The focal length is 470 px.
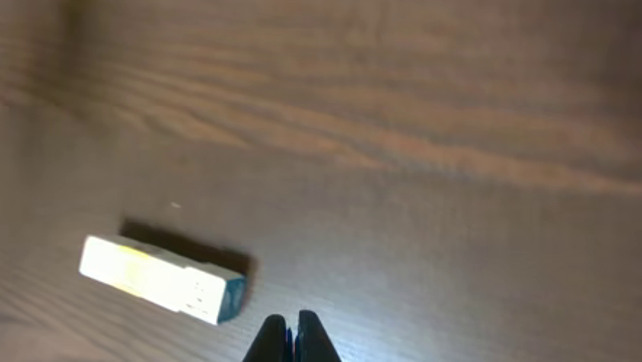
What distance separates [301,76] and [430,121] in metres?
0.09

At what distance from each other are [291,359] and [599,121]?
25.6 centimetres

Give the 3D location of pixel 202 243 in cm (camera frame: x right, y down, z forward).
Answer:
(-8.7, 4.6, 34.1)

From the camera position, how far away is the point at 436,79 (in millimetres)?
299

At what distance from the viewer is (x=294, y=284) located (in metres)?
0.32

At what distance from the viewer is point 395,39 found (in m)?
0.31

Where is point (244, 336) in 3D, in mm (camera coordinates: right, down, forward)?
(-53, 108, 323)

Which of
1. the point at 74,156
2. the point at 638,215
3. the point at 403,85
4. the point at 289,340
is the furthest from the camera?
the point at 74,156

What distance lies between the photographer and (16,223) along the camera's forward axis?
405mm

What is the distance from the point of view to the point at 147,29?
378 millimetres

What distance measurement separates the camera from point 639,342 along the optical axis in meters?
0.25

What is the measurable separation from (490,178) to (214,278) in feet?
0.59

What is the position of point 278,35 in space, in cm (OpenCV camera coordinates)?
(-3.1, -10.5, 33.8)

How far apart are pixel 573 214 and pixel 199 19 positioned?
289 mm

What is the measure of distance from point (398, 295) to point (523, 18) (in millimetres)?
181

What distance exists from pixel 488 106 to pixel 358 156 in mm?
83

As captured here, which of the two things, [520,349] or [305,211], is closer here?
[520,349]

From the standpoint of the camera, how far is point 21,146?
41.4cm

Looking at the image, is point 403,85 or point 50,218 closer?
point 403,85

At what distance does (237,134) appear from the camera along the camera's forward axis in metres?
0.34

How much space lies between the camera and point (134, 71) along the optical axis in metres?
0.38

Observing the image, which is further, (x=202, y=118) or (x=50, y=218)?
(x=50, y=218)

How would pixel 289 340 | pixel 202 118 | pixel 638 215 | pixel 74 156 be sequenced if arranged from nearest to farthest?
pixel 289 340 → pixel 638 215 → pixel 202 118 → pixel 74 156
